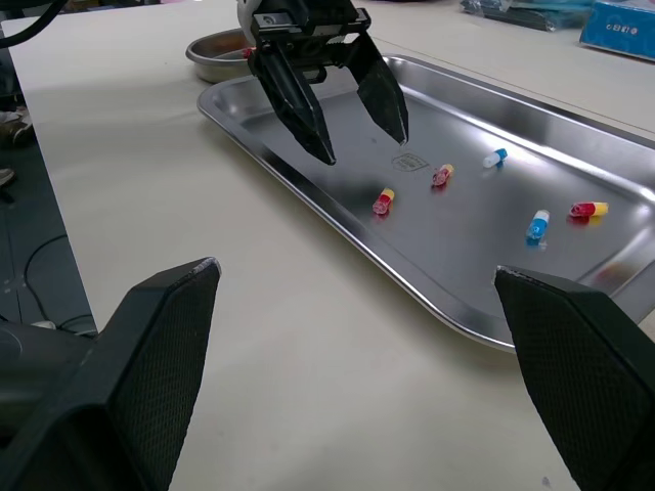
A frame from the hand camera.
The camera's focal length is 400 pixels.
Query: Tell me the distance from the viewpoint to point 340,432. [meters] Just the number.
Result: 0.13
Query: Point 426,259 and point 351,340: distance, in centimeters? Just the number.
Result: 6
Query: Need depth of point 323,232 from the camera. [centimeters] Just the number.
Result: 21
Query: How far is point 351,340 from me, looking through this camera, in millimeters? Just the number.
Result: 161
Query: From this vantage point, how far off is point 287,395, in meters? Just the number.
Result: 0.14
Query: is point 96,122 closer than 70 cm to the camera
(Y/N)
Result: Y
